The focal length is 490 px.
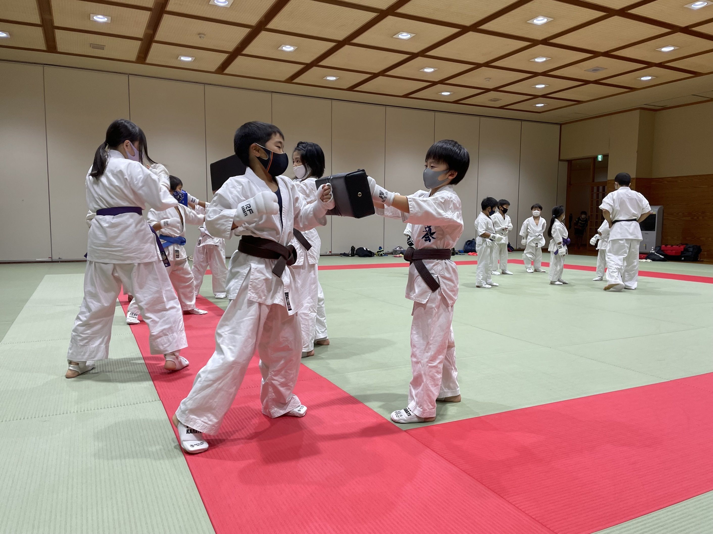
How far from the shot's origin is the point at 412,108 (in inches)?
570

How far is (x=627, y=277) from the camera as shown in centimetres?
768

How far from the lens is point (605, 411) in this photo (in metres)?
2.73

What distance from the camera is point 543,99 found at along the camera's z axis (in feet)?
43.7

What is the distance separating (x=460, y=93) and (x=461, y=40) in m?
3.97

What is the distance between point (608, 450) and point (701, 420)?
747 millimetres

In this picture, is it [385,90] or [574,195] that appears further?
[574,195]

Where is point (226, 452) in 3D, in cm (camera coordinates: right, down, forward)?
(-59, 84, 221)

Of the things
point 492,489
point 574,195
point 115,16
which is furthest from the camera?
point 574,195

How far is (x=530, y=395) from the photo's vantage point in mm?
2977

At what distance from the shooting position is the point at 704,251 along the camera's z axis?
13.7 meters

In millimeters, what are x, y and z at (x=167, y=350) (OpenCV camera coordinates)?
(-1272, 564, 3285)

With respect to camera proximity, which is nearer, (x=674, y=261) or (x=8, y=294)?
(x=8, y=294)

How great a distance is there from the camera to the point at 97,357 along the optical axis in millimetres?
3199

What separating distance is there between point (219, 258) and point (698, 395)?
5.15 meters

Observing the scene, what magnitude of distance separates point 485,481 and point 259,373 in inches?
72.9

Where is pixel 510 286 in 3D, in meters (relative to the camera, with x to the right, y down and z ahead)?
(2.53, 0.32, 7.99)

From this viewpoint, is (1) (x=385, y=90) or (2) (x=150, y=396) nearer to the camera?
(2) (x=150, y=396)

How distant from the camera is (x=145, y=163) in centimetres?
356

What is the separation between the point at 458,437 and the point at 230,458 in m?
1.08

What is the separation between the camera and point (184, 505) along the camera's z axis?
1.79 meters

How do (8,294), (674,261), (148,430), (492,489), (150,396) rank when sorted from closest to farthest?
(492,489)
(148,430)
(150,396)
(8,294)
(674,261)

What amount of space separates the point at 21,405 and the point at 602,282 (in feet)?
28.0
